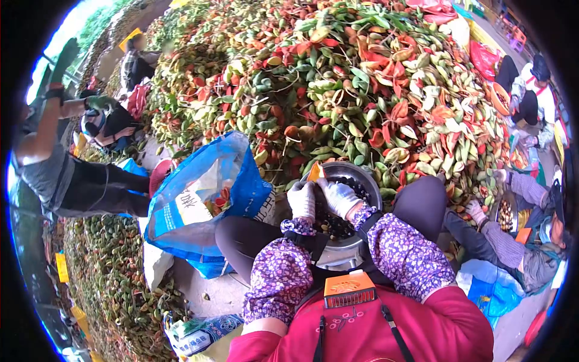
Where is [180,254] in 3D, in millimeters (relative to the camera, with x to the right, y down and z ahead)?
(-337, 192, 448)

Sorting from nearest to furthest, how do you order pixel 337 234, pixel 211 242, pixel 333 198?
pixel 333 198 < pixel 211 242 < pixel 337 234

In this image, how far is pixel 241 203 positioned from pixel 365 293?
0.396 meters

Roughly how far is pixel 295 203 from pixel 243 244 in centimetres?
17.0

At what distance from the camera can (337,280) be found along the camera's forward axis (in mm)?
326

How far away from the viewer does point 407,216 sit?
39.9 centimetres

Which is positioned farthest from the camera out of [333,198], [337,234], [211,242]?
[337,234]

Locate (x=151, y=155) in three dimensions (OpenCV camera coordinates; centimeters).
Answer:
(-127.2, -30.3, 126.0)

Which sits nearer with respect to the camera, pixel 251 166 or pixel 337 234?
pixel 251 166

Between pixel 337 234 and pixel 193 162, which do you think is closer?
pixel 193 162

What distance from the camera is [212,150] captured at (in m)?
0.528

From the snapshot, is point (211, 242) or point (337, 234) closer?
point (211, 242)

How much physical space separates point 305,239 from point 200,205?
1.379 feet

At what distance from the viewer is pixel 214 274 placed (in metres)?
0.806

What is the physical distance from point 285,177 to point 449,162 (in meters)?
0.769

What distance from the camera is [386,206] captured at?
0.707 metres

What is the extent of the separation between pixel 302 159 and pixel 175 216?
1.914ft

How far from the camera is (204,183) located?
77.7 centimetres

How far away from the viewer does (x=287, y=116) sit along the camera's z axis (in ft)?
2.592

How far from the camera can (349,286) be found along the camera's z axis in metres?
0.279

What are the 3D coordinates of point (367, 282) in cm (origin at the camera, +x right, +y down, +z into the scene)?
(12.7, 16.2, 27.6)

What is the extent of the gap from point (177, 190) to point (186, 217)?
0.099 m

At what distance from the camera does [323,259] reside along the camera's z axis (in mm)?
808
